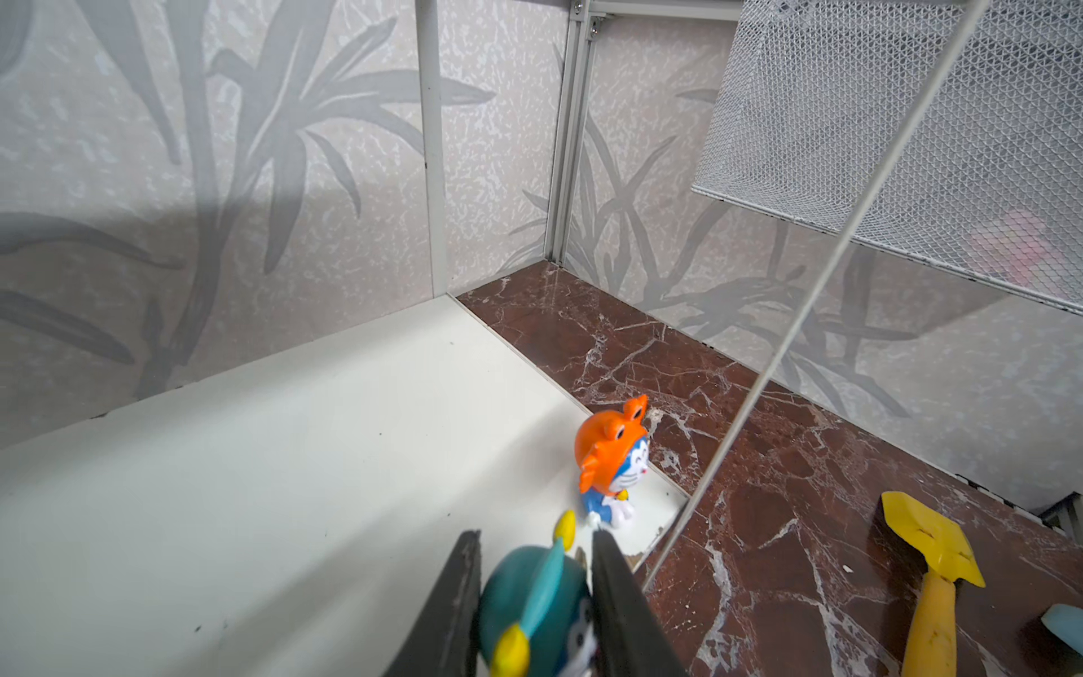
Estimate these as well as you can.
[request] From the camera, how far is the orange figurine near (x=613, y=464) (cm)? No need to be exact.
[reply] 13 cm
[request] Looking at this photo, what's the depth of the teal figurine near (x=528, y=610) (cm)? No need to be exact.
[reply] 7 cm
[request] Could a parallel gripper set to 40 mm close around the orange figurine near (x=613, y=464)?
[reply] yep
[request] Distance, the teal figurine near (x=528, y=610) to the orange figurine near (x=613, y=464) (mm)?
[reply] 67 mm
